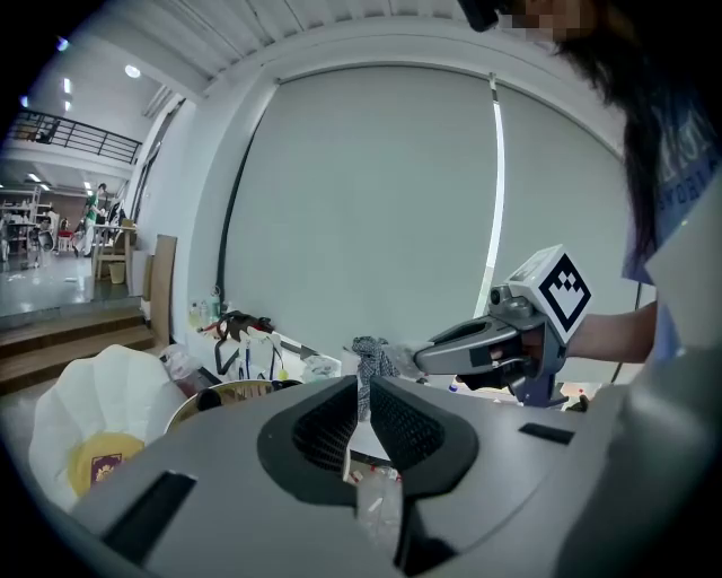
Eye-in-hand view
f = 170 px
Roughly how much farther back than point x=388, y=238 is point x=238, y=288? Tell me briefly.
30 cm.
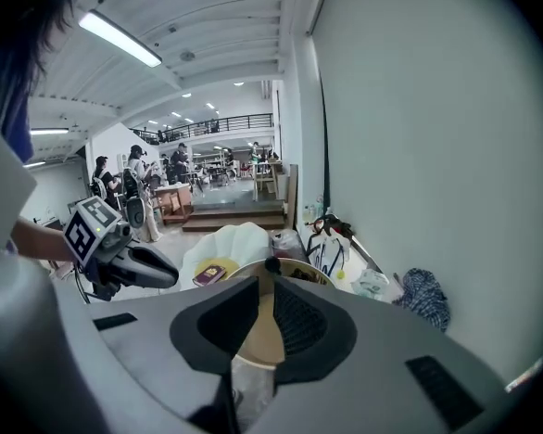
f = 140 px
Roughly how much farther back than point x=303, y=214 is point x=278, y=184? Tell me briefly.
119 cm.
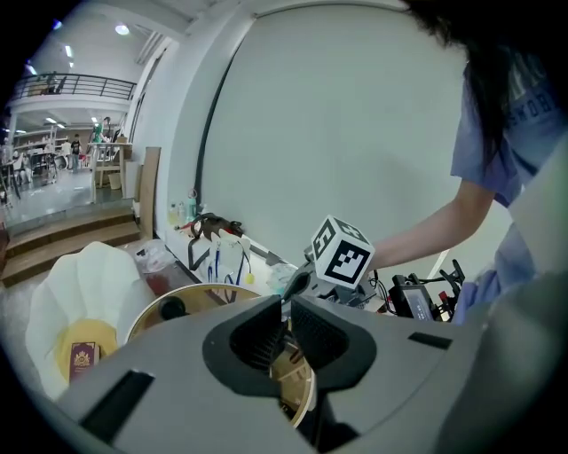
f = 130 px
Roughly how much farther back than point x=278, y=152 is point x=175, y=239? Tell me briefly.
24 cm.
